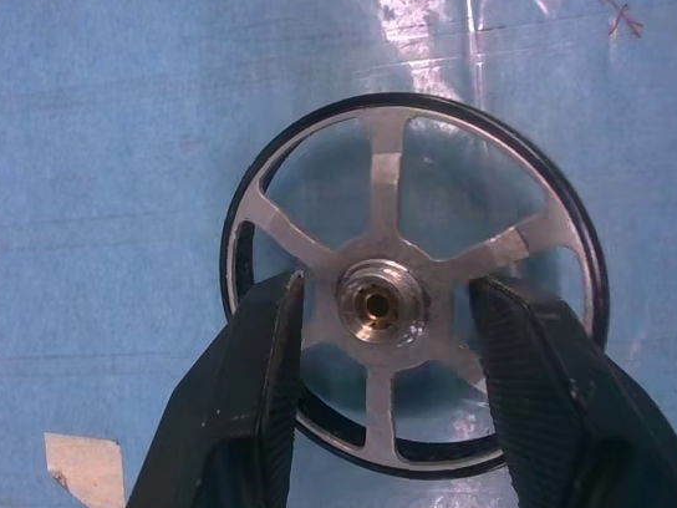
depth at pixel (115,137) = 6 inches.
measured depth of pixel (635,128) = 5 inches.
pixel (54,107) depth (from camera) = 6 inches.
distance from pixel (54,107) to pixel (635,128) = 6 inches.
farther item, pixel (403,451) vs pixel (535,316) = Pixel (403,451).
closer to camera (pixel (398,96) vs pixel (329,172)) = Pixel (398,96).
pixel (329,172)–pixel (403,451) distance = 3 inches.
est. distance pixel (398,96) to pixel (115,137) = 3 inches.
